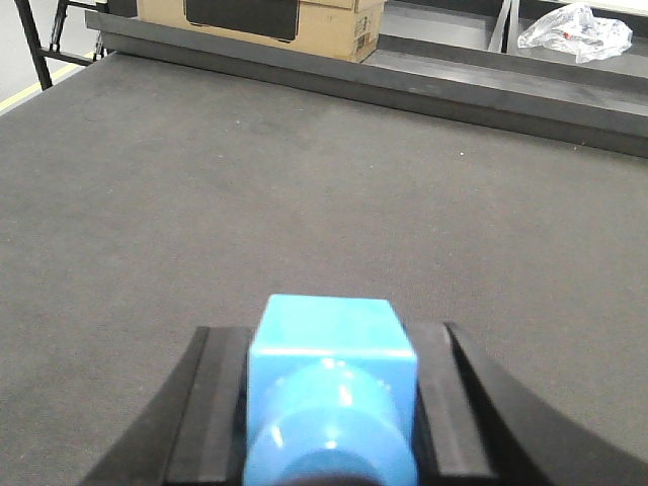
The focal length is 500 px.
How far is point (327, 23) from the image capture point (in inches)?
38.64

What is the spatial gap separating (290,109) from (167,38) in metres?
0.327

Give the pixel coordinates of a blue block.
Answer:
(333, 349)

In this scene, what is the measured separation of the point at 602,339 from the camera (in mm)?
587

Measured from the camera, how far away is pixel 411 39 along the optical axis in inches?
45.69

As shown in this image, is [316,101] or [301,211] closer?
[301,211]

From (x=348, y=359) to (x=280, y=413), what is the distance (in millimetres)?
16

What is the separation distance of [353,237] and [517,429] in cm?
62.3

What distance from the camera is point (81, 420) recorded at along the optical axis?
45.8 cm

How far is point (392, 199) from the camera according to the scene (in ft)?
2.543

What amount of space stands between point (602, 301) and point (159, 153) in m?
0.686

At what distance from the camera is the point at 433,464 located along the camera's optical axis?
7.9cm

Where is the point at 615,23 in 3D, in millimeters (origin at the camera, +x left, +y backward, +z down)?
(-868, -1499, -605)

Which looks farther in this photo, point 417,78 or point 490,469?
point 417,78

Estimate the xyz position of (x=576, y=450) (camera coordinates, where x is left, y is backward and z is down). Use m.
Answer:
(-0.036, -0.071, 0.031)

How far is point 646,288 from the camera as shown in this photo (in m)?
0.660

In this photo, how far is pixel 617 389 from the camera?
534 mm

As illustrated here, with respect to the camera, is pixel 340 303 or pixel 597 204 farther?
pixel 597 204
